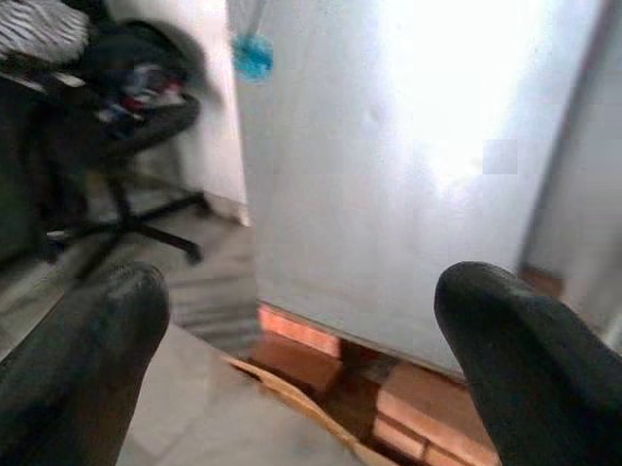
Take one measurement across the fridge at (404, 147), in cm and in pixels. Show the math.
True size ≈ 45.0 cm
Endpoints: (236, 91), (539, 192)
Apparent size = √((539 − 236)² + (192 − 91)²) = 319 px
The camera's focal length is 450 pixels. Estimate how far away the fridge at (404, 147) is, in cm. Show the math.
Depth = focal length × true size / apparent size = 450 × 45.0 / 319 = 63.5 cm
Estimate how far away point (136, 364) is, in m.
0.086
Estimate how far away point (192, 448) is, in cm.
88.0
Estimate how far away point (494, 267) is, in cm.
9.3
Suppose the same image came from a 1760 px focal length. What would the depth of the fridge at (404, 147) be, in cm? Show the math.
Depth = focal length × true size / apparent size = 1760 × 45.0 / 319 = 248.3 cm
